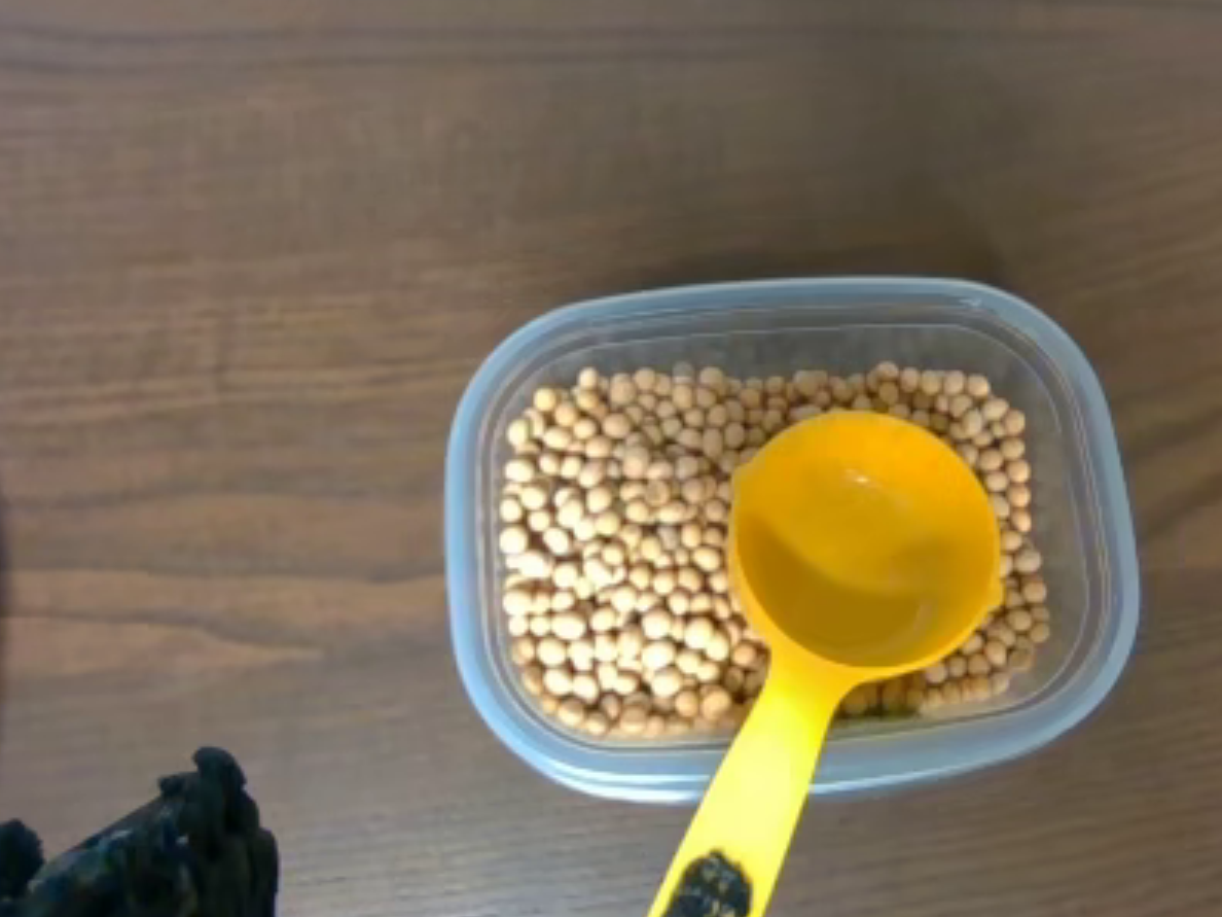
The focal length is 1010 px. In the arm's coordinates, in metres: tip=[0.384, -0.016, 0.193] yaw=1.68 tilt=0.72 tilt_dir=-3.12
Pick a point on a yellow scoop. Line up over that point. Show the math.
Yellow scoop: at (859, 529)
Spot straight below the gripper: (690, 792)
Error right in the image: about 0.041 m
Error up in the image: about 0.062 m
Image right, in the arm's axes = (cos(yaw), sin(yaw)) = (cos(1.68), sin(1.68)) = (-0.109, 0.994)
Image up, in the arm's axes = (-sin(yaw), cos(yaw)) = (-0.994, -0.109)
Move = error right * image right + error up * image up = 0.041 * (-0.109, 0.994) + 0.062 * (-0.994, -0.109) = (-0.066, 0.034) m
New position = tip + move = (0.384, -0.016) + (-0.066, 0.034) = (0.318, 0.018) m
Distance to move = sqrt((-0.066)^2 + 0.034^2) = 0.074 m
Lined up before moving (within 0.02 m)? 0.074 >= 0.02, so no
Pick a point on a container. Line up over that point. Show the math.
Container: at (763, 328)
Spot straight below the gripper: (690, 792)
Error right in the image: about 0.016 m
Error up in the image: about 0.112 m
Image right, in the arm's axes = (cos(yaw), sin(yaw)) = (cos(1.68), sin(1.68)) = (-0.109, 0.994)
Image up, in the arm's axes = (-sin(yaw), cos(yaw)) = (-0.994, -0.109)
Move = error right * image right + error up * image up = 0.016 * (-0.109, 0.994) + 0.112 * (-0.994, -0.109) = (-0.113, 0.004) m
New position = tip + move = (0.384, -0.016) + (-0.113, 0.004) = (0.271, -0.012) m
Distance to move = sqrt((-0.113)^2 + 0.004^2) = 0.113 m
Lined up before moving (within 0.02 m)? 0.113 >= 0.02, so no
